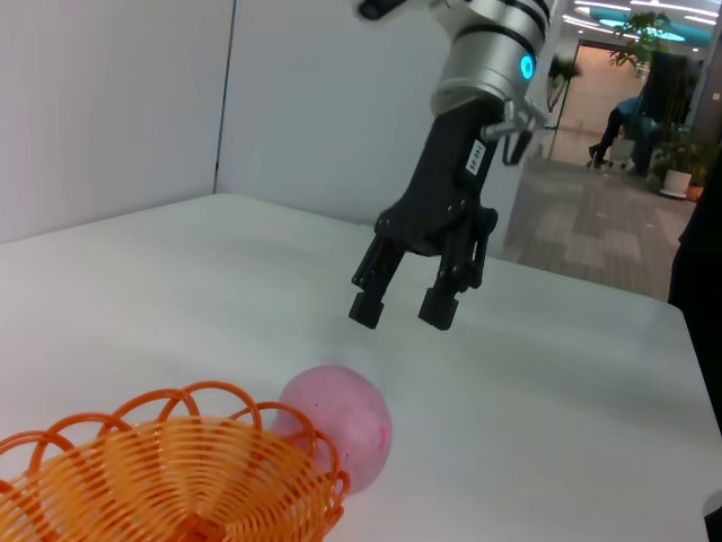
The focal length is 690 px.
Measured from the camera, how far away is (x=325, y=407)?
31.7 cm

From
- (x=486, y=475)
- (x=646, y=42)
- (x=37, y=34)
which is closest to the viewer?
(x=486, y=475)

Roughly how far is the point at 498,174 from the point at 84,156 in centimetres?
43.2

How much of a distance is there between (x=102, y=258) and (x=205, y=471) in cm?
33.1

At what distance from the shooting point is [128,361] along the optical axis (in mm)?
410

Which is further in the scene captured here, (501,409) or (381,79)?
(381,79)

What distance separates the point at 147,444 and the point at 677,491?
0.926 ft

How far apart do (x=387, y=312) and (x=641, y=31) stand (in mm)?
3340

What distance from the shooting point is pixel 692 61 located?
336.4 centimetres

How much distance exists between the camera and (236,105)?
82.0cm

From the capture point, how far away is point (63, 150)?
59.2cm

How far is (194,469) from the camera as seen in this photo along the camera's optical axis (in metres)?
0.289

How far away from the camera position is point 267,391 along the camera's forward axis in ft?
1.328

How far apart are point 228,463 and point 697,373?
1.367 ft

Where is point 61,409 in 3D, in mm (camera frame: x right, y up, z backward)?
(-148, -69, -352)

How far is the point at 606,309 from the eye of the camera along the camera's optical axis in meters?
0.670

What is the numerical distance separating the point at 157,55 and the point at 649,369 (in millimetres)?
530

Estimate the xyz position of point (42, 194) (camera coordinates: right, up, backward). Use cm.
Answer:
(-26.1, 6.7, -58.3)

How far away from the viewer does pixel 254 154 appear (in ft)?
2.737

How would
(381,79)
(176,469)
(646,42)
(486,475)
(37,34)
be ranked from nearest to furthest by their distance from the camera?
(176,469) → (486,475) → (37,34) → (381,79) → (646,42)

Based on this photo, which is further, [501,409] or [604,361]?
[604,361]

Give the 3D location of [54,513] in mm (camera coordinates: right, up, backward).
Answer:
(-106, -85, -246)

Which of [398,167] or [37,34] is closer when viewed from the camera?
[37,34]
